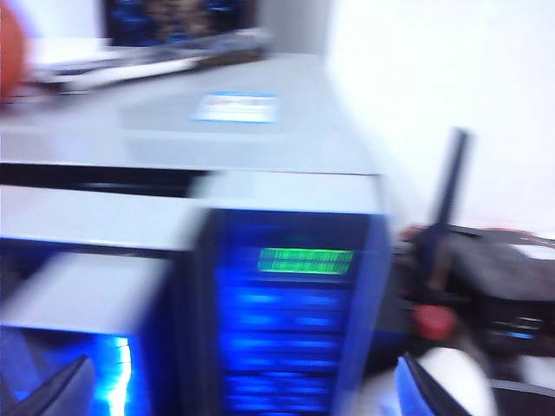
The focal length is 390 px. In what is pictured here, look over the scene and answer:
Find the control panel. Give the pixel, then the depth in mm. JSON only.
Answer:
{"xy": [305, 261], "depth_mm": 181}

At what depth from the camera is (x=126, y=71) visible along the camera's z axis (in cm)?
31.1

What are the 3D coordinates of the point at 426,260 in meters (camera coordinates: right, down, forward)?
(0.152, 0.057, 0.418)

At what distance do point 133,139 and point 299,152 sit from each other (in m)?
0.10

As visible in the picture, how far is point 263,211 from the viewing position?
0.556ft

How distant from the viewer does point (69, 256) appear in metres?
0.15

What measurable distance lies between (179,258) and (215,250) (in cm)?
2.7

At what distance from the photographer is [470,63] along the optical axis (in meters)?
0.51

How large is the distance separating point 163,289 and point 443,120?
50.1 centimetres

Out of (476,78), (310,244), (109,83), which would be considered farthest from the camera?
(476,78)

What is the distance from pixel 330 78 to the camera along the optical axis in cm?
36.7

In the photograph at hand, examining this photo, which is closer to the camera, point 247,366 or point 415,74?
point 247,366

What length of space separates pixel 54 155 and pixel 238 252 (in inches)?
4.35

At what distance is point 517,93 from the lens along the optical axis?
521 millimetres

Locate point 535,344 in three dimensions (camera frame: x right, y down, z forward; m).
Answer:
(0.243, 0.132, 0.379)

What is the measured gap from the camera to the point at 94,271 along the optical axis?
0.467 feet

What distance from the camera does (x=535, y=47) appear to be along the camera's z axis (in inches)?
19.35
